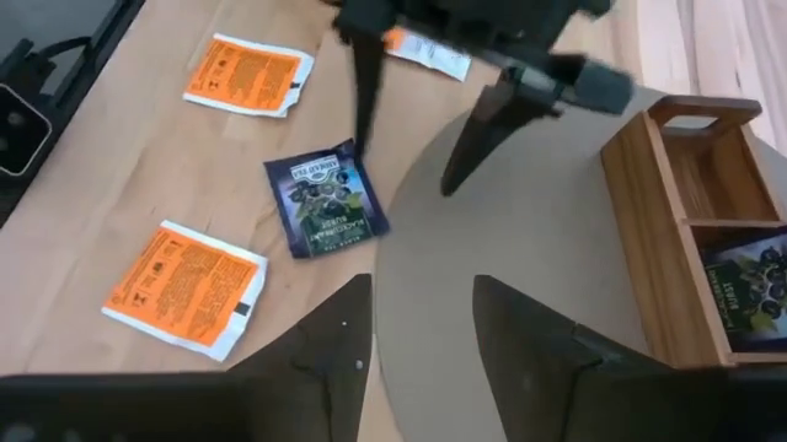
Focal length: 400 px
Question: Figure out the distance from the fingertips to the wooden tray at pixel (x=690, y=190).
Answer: 28.7 cm.

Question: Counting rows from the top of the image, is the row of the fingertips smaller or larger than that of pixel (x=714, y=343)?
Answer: Smaller.

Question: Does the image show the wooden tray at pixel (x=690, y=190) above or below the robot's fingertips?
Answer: Above.

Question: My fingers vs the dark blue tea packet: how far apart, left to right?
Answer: Left 5.0 cm.

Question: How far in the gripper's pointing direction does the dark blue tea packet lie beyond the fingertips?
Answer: 15.4 cm.

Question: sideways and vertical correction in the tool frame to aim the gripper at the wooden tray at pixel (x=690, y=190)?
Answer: Right 21.3 cm, down 2.6 cm.

